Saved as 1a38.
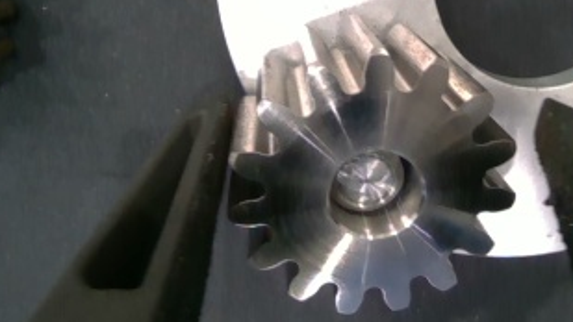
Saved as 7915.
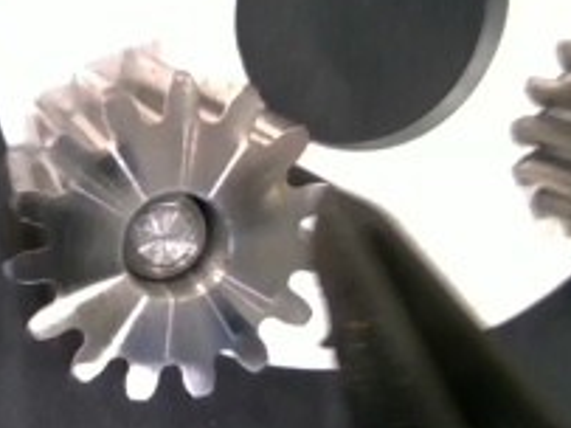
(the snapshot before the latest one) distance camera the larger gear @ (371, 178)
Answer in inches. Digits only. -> 4.2
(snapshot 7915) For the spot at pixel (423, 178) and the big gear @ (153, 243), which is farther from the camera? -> spot at pixel (423, 178)
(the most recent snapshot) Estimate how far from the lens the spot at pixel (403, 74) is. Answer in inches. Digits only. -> 7.2
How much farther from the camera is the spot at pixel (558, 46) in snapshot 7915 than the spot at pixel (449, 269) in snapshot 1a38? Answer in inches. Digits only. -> 3.2
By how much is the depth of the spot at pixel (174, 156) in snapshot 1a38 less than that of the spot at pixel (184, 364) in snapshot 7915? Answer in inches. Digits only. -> 1.1
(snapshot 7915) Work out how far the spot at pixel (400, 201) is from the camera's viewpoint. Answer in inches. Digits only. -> 7.3
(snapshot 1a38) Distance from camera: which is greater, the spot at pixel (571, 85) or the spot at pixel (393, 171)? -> spot at pixel (571, 85)
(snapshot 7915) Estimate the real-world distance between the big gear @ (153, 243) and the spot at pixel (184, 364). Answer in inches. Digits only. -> 0.7
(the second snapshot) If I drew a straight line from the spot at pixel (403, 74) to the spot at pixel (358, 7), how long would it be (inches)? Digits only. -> 0.6
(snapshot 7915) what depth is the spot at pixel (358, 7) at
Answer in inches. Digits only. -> 7.0
